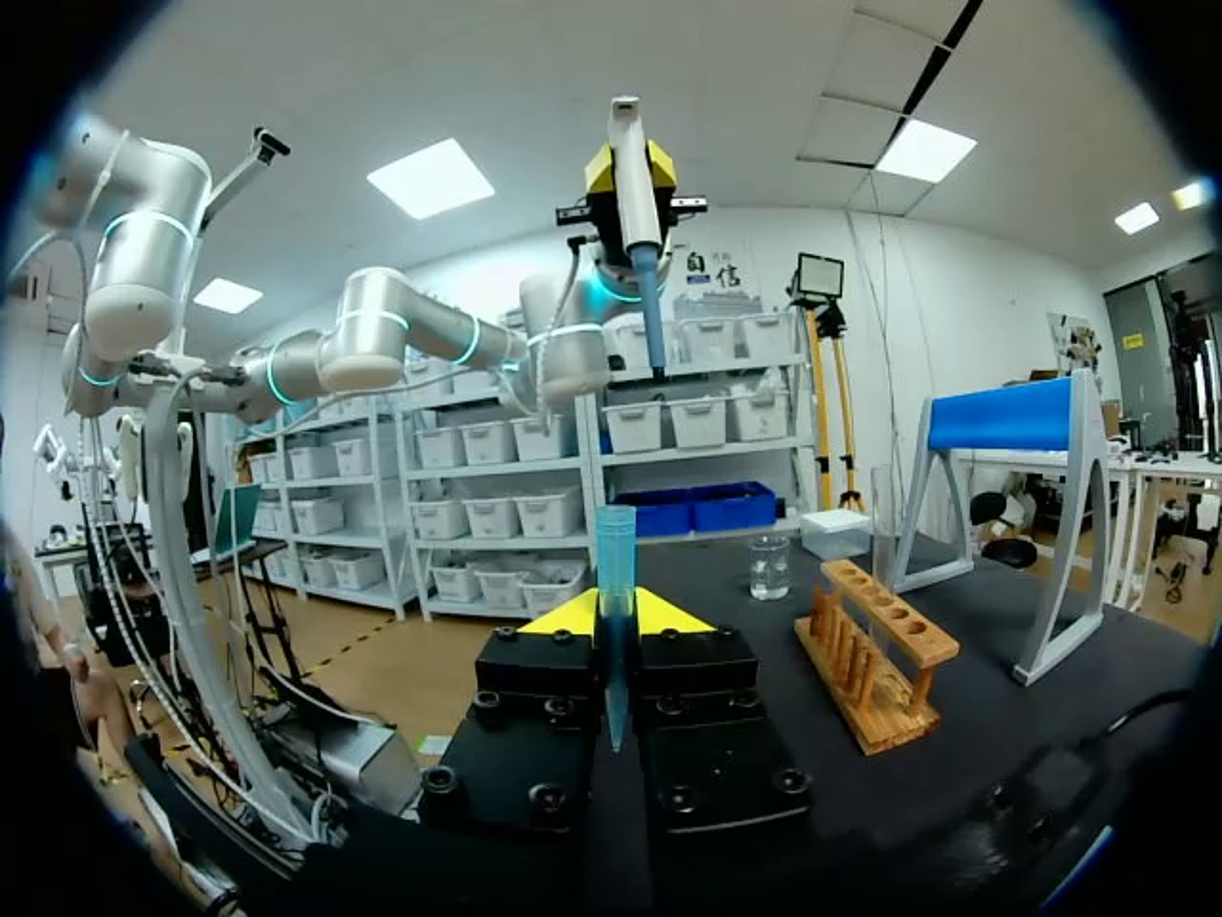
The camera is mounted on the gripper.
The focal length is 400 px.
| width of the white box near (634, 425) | 24 centimeters. |
